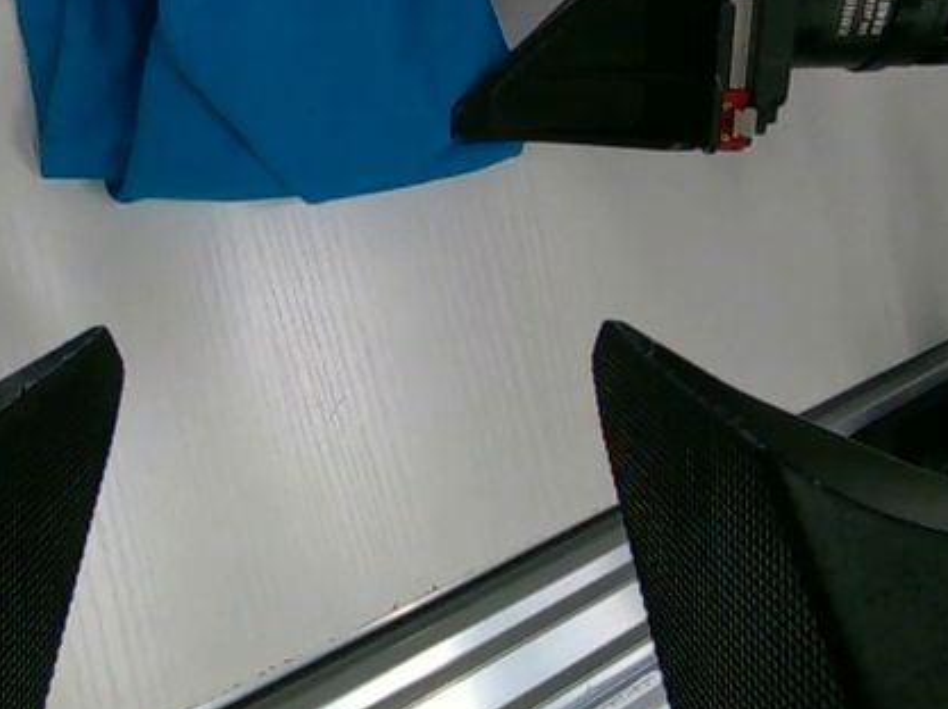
The left/right gap between the gripper fingers and the blue cloth located at (258, 14) measures 2.9 cm left.
The distance between the lens and the blue cloth located at (258, 14) is 28.4 cm.
